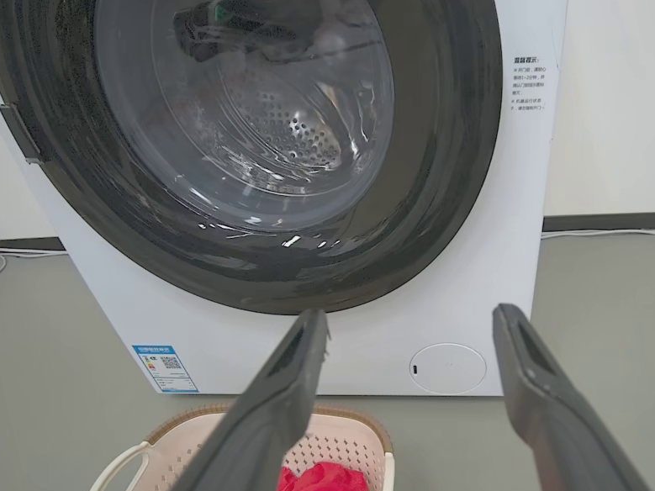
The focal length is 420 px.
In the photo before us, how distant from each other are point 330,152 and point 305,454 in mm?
364

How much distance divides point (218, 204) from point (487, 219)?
305 millimetres

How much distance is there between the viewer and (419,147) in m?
0.371

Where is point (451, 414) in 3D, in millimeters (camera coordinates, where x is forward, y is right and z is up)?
(582, 180, -250)

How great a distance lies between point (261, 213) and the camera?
1.634ft

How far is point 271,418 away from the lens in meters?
0.076

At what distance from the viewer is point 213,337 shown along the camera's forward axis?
0.621 meters

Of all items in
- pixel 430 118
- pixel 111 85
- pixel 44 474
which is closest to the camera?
pixel 430 118

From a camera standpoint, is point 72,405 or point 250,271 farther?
point 72,405

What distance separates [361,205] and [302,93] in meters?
0.132

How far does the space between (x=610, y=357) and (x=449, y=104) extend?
20.66 inches

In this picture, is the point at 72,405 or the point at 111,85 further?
the point at 72,405

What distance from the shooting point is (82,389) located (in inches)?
32.28

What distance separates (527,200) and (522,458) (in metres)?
0.349

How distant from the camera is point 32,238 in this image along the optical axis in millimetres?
1311

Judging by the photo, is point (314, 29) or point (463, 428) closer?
point (314, 29)

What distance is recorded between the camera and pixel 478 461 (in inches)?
20.33

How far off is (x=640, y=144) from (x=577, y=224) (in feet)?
0.717

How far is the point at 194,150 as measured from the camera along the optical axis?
1.634 ft

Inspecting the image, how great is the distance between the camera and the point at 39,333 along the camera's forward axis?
39.29 inches

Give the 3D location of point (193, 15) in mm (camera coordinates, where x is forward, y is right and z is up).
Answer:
(417, -126, 219)

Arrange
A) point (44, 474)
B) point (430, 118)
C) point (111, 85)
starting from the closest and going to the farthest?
point (430, 118), point (111, 85), point (44, 474)

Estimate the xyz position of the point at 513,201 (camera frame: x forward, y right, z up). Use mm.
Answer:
(402, 192, 46)
